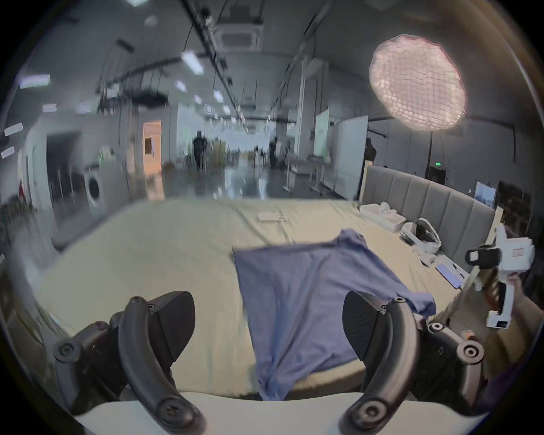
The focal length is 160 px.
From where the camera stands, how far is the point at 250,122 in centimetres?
637.2

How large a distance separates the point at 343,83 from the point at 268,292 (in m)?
8.088

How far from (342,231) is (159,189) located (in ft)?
13.914

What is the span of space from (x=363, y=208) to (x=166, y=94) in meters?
8.255

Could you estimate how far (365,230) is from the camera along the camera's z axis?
807 millimetres

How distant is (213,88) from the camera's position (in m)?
5.374

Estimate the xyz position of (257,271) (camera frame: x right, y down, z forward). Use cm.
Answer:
(-4.5, 16.6, 47.8)

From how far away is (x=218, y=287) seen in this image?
0.404m

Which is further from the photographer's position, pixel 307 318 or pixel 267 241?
pixel 267 241

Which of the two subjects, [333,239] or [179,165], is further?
[179,165]

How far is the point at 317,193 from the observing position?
3798mm

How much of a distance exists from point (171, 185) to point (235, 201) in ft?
12.194

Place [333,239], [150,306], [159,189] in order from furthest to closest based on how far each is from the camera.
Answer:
[159,189] → [333,239] → [150,306]

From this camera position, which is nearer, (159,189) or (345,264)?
(345,264)

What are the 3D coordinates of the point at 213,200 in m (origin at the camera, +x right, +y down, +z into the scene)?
(-0.420, -0.122, 1.110)

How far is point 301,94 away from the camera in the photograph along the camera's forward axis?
5047 mm

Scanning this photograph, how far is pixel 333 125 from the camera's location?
12.490 ft

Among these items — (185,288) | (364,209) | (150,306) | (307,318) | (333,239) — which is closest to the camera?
(150,306)

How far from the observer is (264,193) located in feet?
11.259

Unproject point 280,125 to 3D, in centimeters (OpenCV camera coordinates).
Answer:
(35.2, -400.8, 633.5)

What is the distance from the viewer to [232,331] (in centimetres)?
28.9

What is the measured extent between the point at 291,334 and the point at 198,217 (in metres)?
0.734

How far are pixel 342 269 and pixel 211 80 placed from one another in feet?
27.193
